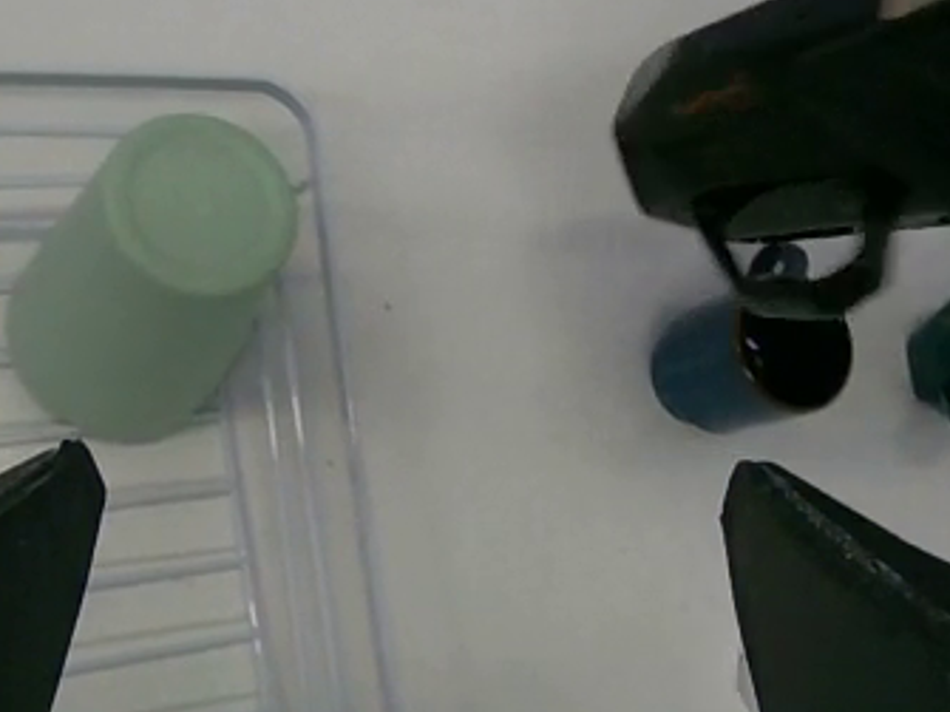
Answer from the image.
To align with the stationary gripper, must the mint green tumbler move right? (Y/N)
Answer:
Y
Can you say whether the navy mug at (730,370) must move left to come in line with the gripper, which is not moving? (Y/N)
Answer:
Y
With the navy mug as the destination, does the mint green tumbler travel closer to the camera or farther from the camera?
Answer:
farther
